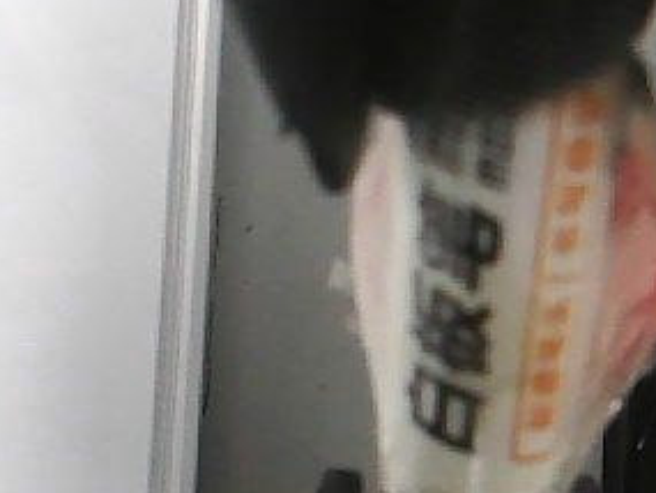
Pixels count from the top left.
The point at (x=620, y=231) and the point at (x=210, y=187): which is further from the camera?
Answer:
The point at (x=210, y=187)
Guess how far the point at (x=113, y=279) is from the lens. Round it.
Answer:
Around 36 cm
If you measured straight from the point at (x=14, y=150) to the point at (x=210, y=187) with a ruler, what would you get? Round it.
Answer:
Around 7 cm
